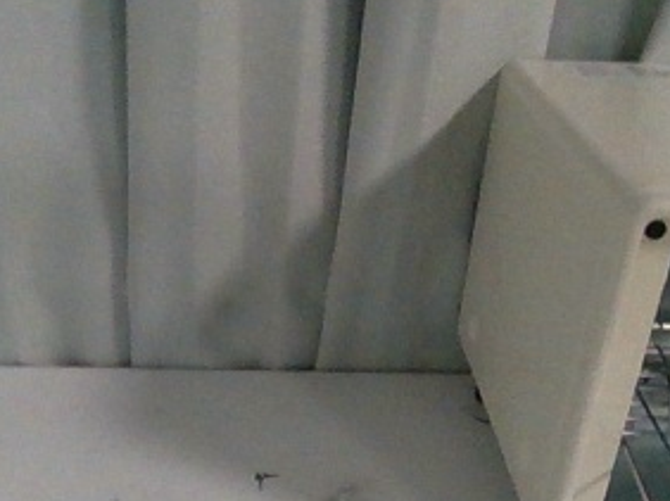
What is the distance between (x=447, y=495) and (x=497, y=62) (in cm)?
22.8

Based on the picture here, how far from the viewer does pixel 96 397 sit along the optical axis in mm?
560

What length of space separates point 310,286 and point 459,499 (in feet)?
0.50

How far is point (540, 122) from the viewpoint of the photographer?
456mm

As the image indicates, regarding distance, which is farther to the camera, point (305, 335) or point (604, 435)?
point (305, 335)

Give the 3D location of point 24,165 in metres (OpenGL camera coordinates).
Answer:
(-0.169, 0.047, -0.509)

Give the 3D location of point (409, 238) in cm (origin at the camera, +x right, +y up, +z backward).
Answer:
(4.1, 0.6, -55.4)

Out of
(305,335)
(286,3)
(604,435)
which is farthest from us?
(305,335)

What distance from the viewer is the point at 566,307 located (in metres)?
0.41

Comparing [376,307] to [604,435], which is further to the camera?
[376,307]

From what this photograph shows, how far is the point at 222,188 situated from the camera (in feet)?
1.73

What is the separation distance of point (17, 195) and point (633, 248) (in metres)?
0.33

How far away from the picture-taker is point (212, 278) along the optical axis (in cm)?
55.6

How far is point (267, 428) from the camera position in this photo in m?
0.55

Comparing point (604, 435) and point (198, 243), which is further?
point (198, 243)

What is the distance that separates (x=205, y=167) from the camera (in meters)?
0.52

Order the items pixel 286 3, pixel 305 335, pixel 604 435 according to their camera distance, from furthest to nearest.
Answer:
1. pixel 305 335
2. pixel 286 3
3. pixel 604 435

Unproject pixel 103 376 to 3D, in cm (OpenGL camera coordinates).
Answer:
(-14.5, -7.9, -58.1)

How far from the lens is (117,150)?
0.52m

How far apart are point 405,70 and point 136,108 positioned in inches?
5.50

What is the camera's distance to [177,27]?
478 mm

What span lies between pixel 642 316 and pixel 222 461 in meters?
0.25

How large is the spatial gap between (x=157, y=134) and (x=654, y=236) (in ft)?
0.85
